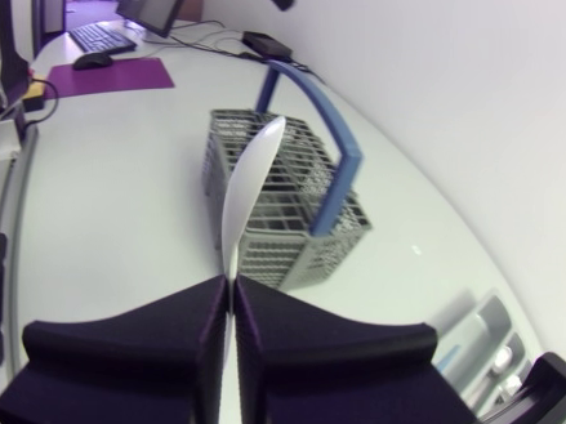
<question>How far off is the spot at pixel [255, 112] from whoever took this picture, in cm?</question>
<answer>about 38.9cm</answer>
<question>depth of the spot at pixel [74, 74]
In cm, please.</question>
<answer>about 58.3cm</answer>
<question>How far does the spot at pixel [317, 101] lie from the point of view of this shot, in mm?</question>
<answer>about 256mm</answer>
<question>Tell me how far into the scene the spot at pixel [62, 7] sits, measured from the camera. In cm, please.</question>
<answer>about 247.6cm</answer>
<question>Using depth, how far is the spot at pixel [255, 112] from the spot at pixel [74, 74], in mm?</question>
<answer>about 606mm</answer>
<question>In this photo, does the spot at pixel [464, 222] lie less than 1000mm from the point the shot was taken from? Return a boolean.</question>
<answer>true</answer>
